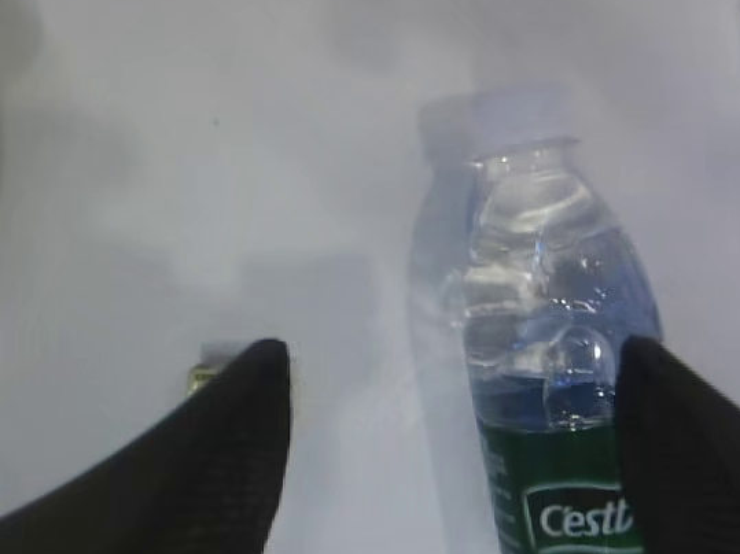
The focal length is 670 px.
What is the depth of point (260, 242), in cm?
22.7
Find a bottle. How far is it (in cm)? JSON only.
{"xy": [569, 253], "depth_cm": 21.7}
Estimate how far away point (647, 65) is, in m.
0.222
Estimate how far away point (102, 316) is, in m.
0.228
